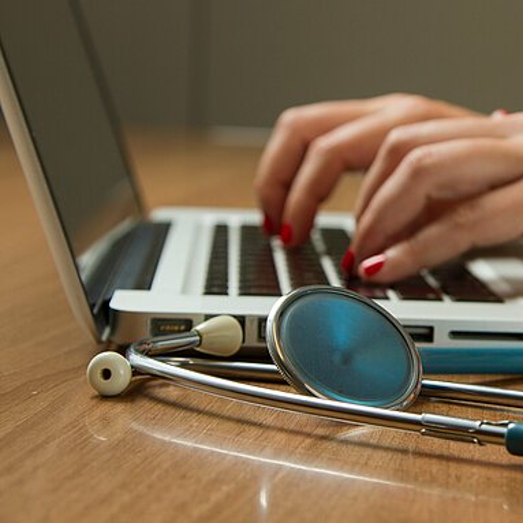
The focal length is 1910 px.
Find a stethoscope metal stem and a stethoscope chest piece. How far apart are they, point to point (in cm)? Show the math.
Stethoscope metal stem: at (462, 395), depth ≈ 54.6 cm
Stethoscope chest piece: at (343, 348), depth ≈ 53.5 cm
Difference across the image ≈ 3.6 cm
Depth difference = 54.6 - 53.5 = 1.1 cm
Total distance = sqrt(difference across the image^2 + depth difference^2) = sqrt(3.6^2 + 1.1^2) = 3.8 cm
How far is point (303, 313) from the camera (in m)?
0.54
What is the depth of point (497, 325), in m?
0.62
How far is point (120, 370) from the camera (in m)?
0.54
